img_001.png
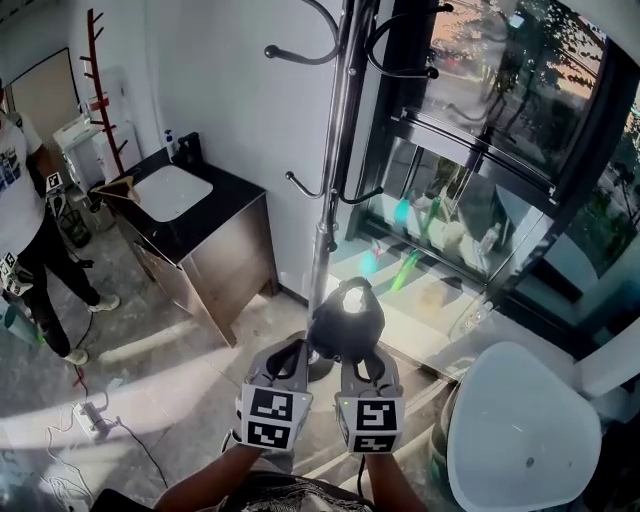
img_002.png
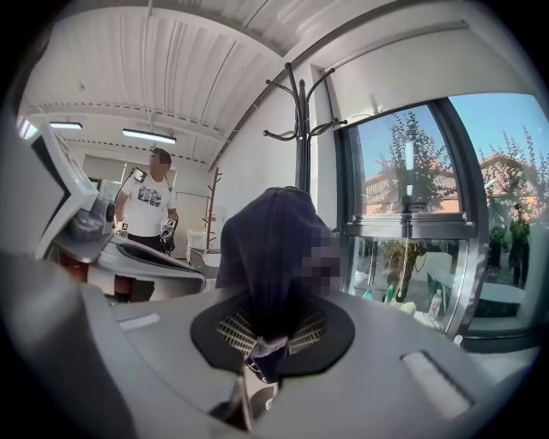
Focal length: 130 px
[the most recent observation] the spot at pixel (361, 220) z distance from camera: 68 cm.
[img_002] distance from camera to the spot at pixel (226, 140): 230 cm.
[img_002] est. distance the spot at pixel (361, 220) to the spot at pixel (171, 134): 386 cm.
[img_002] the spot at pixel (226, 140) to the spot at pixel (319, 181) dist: 249 cm.
